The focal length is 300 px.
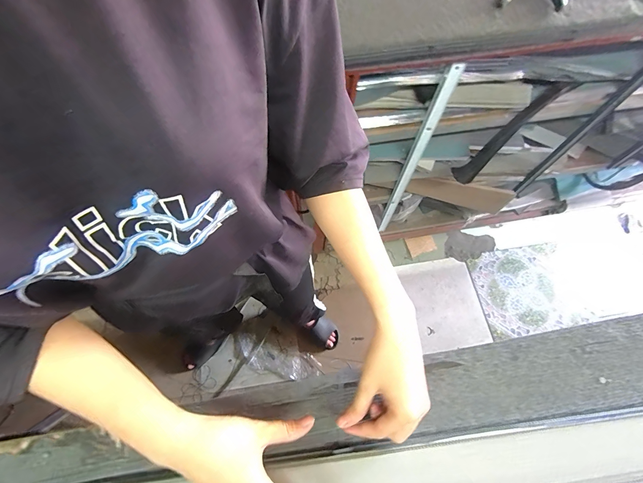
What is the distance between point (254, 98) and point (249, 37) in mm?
37

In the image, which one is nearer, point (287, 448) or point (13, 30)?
point (13, 30)

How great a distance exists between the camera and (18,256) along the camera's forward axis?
18.3 cm

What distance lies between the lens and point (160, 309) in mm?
402

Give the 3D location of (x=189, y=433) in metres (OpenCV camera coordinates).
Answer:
(-0.122, 0.178, 0.283)

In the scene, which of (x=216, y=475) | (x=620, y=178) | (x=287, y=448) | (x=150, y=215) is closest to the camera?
(x=150, y=215)

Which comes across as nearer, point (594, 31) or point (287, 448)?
point (287, 448)

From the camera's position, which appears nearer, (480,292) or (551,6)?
(551,6)

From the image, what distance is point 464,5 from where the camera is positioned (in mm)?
522

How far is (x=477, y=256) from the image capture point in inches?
60.79

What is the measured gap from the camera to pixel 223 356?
1351 millimetres

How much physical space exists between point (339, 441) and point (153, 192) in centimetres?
32.9

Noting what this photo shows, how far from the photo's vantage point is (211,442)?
0.280m

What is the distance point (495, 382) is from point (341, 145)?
344 millimetres

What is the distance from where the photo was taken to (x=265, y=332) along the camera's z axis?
4.542ft

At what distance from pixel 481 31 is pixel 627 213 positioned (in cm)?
181.8

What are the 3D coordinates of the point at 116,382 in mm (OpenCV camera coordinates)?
(-199, 137, 296)

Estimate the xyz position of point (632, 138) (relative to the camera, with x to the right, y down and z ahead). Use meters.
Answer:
(1.099, -0.365, 1.075)

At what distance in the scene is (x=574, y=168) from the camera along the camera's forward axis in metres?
1.140

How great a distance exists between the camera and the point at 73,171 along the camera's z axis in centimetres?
17.7

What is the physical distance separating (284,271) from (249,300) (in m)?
0.996

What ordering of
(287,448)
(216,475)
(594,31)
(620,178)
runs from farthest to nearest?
(620,178), (594,31), (287,448), (216,475)

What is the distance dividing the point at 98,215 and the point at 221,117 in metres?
0.114
